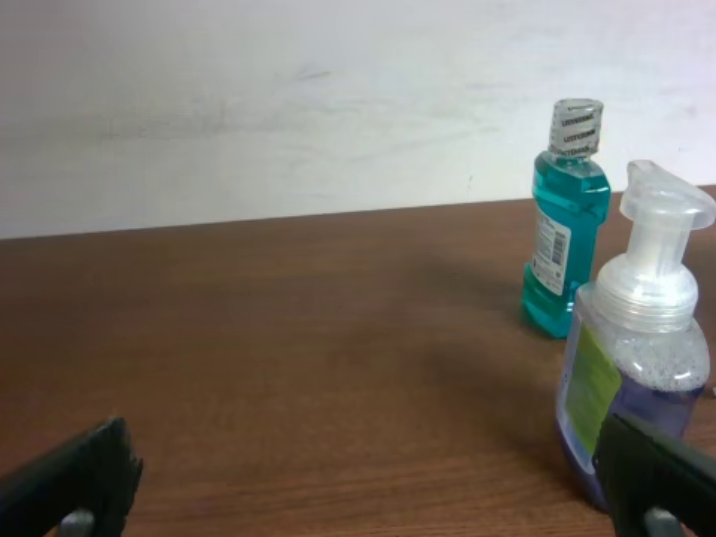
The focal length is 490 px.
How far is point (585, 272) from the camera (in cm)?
35.8
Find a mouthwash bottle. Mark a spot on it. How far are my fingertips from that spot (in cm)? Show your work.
Where the fingertips would meet: at (365, 441), depth ≈ 9.5 cm
Mouthwash bottle: at (570, 184), depth ≈ 33.1 cm
Forward = object depth − fingertip depth = 33.1 − 9.5 = 23.6 cm
Right of the fingertips ≈ 13.8 cm
Down from the fingertips ≈ -9.2 cm
Distance = √(forward² + right² + down²) = √(23.6² + 13.8² + (-9.2)²) = 28.8 cm
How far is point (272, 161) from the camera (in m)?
0.602
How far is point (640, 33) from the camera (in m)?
0.544
